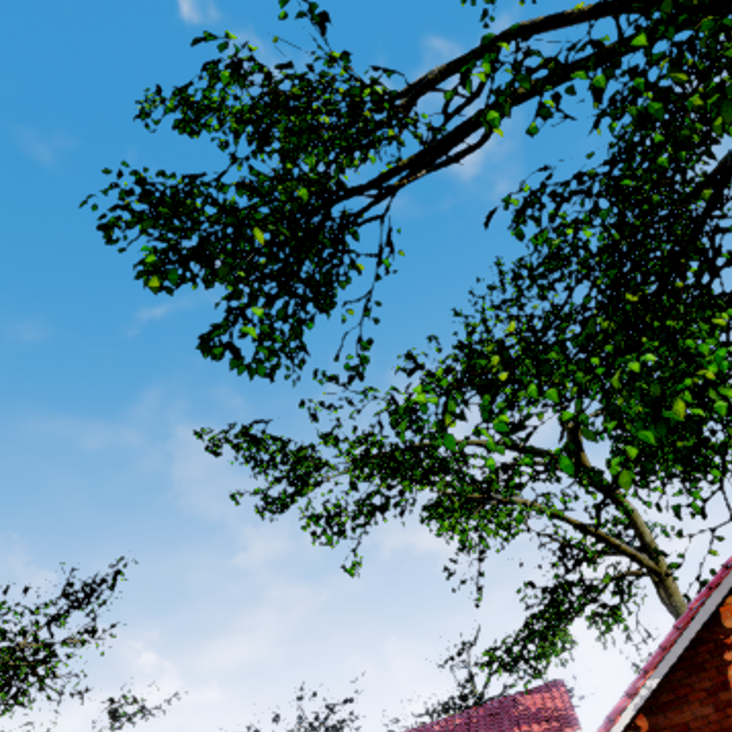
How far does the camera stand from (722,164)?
786 centimetres

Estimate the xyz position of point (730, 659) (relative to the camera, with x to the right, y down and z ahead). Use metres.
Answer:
(6.13, 4.90, 9.98)

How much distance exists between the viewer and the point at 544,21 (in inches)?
530

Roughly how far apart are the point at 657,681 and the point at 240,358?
9483 millimetres

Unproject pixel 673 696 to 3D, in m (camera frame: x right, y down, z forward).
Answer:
(5.12, 5.46, 9.96)

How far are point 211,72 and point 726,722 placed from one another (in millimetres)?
11441

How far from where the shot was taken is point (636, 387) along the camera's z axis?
763cm

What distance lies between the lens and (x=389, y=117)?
13627 mm

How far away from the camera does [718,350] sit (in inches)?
264

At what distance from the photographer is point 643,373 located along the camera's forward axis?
7178 millimetres

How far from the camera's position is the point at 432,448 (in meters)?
25.1

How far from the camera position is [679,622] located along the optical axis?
34.0 feet

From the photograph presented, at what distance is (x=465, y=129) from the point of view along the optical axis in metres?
7.20

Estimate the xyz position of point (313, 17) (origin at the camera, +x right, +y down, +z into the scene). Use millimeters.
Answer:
(-302, -2345, 4636)
